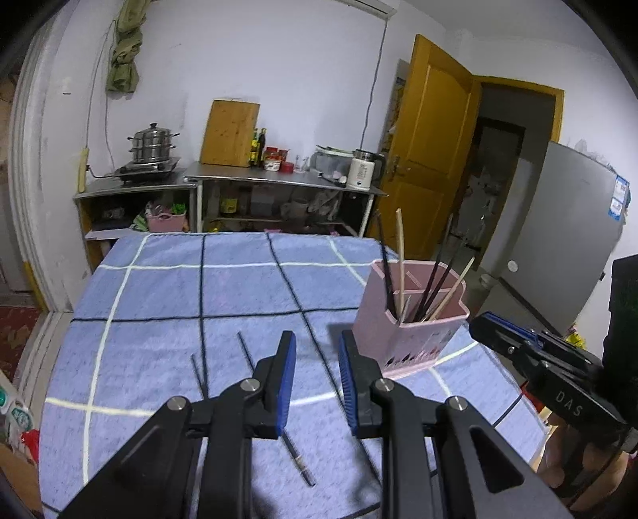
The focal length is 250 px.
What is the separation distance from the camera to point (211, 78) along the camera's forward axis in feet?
3.502

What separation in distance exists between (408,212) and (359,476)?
5.862ft

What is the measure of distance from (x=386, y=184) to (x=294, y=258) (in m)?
1.218

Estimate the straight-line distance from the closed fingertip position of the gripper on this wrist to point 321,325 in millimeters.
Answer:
260

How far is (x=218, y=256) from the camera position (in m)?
0.500

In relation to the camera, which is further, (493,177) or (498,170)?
(493,177)

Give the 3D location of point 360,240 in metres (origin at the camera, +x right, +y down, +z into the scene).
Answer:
(0.130, -0.098, 0.697)

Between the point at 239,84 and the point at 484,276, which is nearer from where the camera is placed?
the point at 239,84

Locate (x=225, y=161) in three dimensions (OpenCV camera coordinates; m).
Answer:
(-0.561, -0.708, 1.354)

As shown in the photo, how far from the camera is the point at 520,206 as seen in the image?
1987 millimetres

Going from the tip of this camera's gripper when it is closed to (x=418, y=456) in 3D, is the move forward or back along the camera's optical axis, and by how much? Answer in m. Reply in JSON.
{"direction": "back", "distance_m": 0.084}

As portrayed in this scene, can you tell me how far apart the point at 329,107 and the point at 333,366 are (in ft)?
5.556

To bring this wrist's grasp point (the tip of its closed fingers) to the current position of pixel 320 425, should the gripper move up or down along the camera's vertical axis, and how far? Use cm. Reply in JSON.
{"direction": "down", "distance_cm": 13.9}

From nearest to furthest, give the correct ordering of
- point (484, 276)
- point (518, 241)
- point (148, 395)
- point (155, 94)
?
point (148, 395) < point (518, 241) < point (155, 94) < point (484, 276)

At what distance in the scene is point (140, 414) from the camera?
7.52 inches

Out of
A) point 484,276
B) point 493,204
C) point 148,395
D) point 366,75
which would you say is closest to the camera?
point 148,395

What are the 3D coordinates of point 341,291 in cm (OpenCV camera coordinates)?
(5.2, 3.4, 48.0)

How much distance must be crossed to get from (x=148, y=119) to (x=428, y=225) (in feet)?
7.353

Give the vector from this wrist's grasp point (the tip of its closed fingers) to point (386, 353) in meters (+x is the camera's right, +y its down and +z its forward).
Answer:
(0.090, 0.064, 0.158)

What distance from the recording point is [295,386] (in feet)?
0.938

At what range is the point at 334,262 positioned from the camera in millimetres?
581

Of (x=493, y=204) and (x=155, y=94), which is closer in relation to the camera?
(x=155, y=94)

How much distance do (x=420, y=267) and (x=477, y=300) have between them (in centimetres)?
223.7

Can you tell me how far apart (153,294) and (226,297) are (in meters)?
0.134

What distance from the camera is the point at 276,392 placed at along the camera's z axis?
75 millimetres

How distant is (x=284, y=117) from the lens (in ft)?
4.532

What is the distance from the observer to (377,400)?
0.073m
